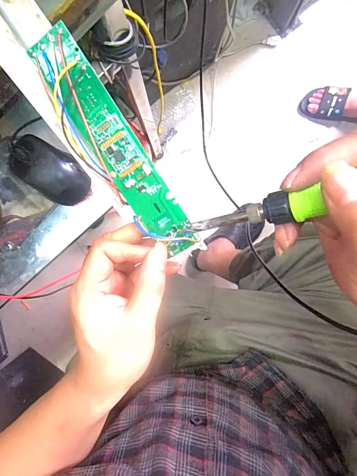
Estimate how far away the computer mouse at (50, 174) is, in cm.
38.4
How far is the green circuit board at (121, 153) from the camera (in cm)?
23.9
